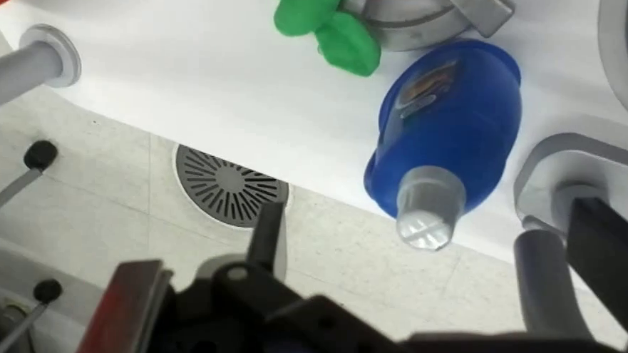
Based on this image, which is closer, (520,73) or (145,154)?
(520,73)

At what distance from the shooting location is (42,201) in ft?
4.779

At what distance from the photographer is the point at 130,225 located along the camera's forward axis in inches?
54.11

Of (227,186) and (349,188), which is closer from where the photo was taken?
(349,188)

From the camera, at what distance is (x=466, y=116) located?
20.7 centimetres

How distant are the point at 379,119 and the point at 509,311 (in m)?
0.882

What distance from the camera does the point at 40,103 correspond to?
49.53 inches

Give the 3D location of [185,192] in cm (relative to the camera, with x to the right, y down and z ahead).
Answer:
(-28.6, 3.6, 118.5)

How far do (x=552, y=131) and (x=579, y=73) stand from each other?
35 millimetres

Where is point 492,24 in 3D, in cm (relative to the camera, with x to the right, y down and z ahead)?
(8.2, -7.0, 23.6)

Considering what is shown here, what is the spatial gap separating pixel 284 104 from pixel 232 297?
9.08 inches

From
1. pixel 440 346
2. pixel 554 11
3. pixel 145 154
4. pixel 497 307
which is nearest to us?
pixel 440 346

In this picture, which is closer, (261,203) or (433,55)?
(433,55)

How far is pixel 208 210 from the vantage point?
118.4 centimetres

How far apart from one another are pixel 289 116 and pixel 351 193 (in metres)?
0.065

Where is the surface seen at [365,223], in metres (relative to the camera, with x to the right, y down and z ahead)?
(0.104, 0.095, 1.055)

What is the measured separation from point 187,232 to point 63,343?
89.5 cm

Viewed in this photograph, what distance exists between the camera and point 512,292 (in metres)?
1.012

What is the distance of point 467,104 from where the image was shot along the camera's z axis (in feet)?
0.694

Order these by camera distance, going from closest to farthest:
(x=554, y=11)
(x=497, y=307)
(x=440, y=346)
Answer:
(x=440, y=346) → (x=554, y=11) → (x=497, y=307)

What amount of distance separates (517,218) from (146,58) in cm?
25.7

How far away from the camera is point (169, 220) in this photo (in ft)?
4.296

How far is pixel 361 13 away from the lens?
268 millimetres
